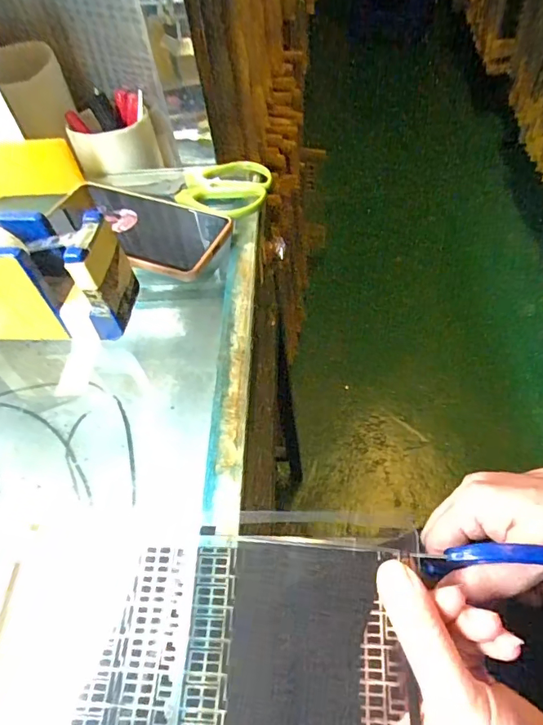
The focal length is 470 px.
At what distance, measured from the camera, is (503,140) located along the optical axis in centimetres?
167.2

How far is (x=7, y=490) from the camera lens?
47.3cm

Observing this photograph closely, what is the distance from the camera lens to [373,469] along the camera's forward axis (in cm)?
105.8

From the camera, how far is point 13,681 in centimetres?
22.7

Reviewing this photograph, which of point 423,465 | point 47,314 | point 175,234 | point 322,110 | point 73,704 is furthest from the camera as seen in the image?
point 322,110

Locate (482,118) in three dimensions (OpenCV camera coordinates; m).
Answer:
(0.748, -0.852, 1.632)

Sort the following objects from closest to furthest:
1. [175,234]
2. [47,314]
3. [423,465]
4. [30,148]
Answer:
[47,314] < [30,148] < [175,234] < [423,465]

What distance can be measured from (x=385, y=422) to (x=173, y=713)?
0.970 m

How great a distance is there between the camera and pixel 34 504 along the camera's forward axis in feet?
1.529

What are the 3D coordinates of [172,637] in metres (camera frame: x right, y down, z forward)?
(-0.046, 0.132, 0.225)

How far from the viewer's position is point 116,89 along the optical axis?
1.681 feet

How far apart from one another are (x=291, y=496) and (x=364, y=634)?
0.846 metres

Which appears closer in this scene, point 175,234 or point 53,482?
point 53,482

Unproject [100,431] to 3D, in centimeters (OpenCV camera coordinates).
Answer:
(-17.9, 7.4, 50.6)

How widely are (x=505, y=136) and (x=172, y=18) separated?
5.466 ft

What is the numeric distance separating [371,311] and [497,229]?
21.10 inches

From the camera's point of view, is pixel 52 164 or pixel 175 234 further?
pixel 175 234

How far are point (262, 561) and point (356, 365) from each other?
1.003 meters

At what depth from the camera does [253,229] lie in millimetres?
412

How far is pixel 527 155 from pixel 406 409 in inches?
34.58

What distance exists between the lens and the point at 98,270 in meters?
0.301

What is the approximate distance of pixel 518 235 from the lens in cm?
141.1

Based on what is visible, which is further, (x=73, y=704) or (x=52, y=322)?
(x=52, y=322)
